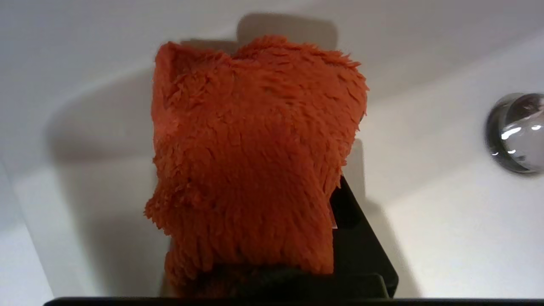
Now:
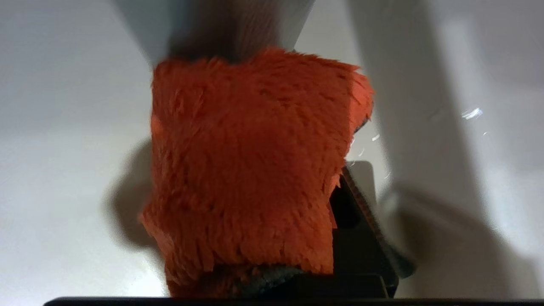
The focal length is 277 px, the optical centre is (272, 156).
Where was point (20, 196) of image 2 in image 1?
out of view
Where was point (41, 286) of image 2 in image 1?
out of view
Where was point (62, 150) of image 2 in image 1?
out of view
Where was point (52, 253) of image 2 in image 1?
out of view
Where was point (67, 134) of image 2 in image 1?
out of view
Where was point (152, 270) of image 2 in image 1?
out of view
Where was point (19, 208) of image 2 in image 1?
out of view
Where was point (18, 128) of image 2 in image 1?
out of view
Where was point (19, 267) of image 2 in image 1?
out of view
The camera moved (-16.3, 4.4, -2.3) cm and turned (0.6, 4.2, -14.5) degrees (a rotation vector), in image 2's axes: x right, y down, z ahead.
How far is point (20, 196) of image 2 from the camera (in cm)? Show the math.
Same point in image 1: out of view, so can't triangulate
Depth by eye: about 14.8 cm
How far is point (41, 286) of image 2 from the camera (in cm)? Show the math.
Same point in image 1: out of view, so can't triangulate
Depth by eye: about 14.5 cm
